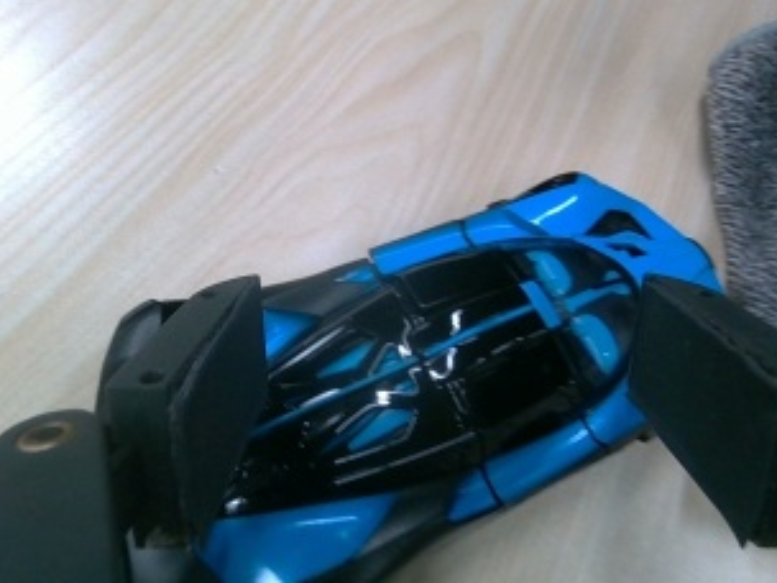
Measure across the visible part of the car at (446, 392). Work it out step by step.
Actual span ≈ 6.2 cm
Edge pixels: (391, 245), (491, 510)
Span in pixels = √((491 - 391)² + (510 - 245)²) = 283 px
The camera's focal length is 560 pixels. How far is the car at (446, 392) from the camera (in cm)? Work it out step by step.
Depth = focal length · actual span / span in pixels = 560 · 6.2 / 283 = 12.3 cm
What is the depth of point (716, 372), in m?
0.08
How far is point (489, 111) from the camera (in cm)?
19.6
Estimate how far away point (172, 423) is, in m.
0.06
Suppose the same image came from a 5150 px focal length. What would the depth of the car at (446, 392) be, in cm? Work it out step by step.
Depth = focal length · actual span / span in pixels = 5150 · 6.2 / 283 = 112.8 cm
